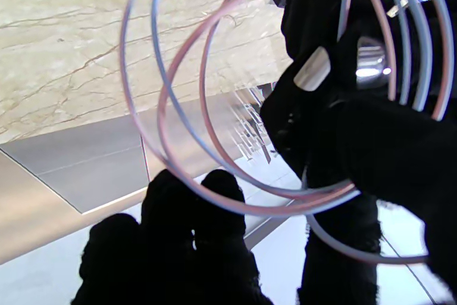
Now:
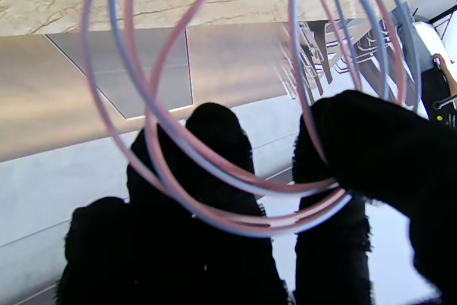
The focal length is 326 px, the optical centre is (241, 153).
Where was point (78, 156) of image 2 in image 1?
[32, 265]
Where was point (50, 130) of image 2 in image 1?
[0, 242]
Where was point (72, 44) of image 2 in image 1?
[20, 149]
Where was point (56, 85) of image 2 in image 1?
[5, 193]
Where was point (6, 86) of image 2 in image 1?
out of view
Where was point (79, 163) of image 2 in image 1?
[34, 272]
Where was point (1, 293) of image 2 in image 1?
out of view
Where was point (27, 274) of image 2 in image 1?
out of view
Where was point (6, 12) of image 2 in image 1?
out of view
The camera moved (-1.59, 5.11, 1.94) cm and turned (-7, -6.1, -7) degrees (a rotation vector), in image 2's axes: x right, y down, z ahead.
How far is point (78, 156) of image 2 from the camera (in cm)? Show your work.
Same point in image 1: (32, 265)
Lens distortion: small
Without the rotation = (32, 265) rotated by (7, 6.1, 7) degrees = (74, 195)
Shift in y = 195 - 156 = 39 px
Pixels from centre = 195 - 153 = 42 px
Depth = (focal length * move down - pixels from centre * move ahead) / shift = (326 * 5.11 - 42 * 1.94) / 39 = (1665.86 - 81.48) / 39 = 1584.38 / 39 = 40.6 cm
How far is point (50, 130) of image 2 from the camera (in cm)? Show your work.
Same point in image 1: (0, 242)
Lens distortion: small
Without the rotation = (0, 242) rotated by (7, 6.1, 7) degrees = (48, 171)
Shift in y = 171 - 130 = 41 px
Pixels from centre = 171 - 153 = 18 px
Depth = (focal length * move down - pixels from centre * move ahead) / shift = (326 * 5.11 - 18 * 1.94) / 41 = (1665.86 - 34.92) / 41 = 1630.94 / 41 = 39.8 cm
